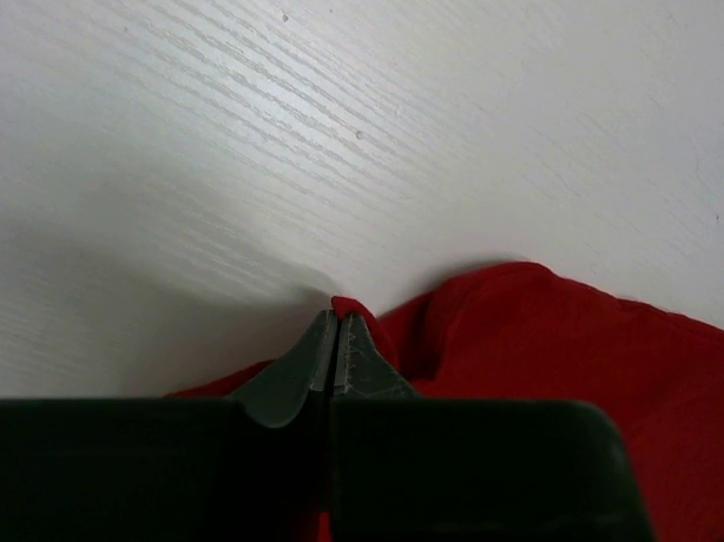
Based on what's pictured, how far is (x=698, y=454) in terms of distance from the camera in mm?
263

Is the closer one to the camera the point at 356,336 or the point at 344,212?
the point at 356,336

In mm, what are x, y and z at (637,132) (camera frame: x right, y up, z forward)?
(120, 61, 201)

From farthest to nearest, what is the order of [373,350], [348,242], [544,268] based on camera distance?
[544,268], [348,242], [373,350]

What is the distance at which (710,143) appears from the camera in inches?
8.70

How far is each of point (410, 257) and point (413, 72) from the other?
65 millimetres

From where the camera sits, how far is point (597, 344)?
0.213 metres

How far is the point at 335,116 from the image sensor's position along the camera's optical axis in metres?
0.150

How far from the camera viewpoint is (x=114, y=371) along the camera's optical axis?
14.4cm

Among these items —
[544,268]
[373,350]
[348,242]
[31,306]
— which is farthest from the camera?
[544,268]

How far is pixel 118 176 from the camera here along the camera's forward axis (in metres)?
0.131

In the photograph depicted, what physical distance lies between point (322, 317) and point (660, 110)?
18.0 centimetres

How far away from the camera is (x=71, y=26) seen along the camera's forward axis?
0.118 metres

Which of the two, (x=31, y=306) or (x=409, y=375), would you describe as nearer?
(x=31, y=306)

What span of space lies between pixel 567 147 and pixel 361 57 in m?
0.095

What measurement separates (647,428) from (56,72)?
291 millimetres

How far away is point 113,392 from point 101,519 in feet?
0.438

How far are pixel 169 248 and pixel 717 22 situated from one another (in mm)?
246

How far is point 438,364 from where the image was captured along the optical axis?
0.177 metres

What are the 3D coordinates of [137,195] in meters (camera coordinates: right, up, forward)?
(-0.066, 0.022, 0.134)

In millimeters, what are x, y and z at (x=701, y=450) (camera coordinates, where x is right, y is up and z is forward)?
(193, -103, 263)

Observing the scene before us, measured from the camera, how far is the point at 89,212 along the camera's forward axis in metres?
0.130

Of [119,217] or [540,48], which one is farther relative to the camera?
[540,48]
